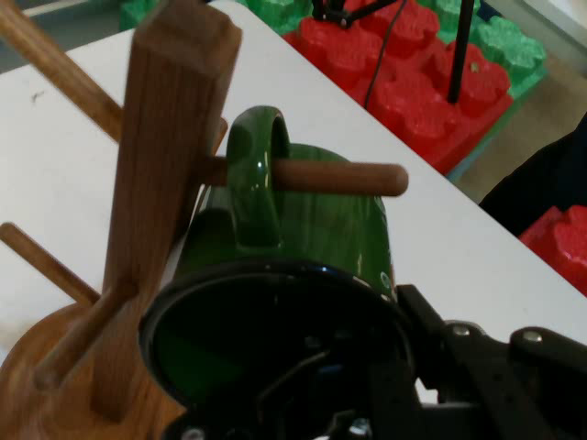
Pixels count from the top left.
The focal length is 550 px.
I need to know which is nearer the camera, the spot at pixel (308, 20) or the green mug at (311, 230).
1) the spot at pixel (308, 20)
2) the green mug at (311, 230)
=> 2) the green mug at (311, 230)
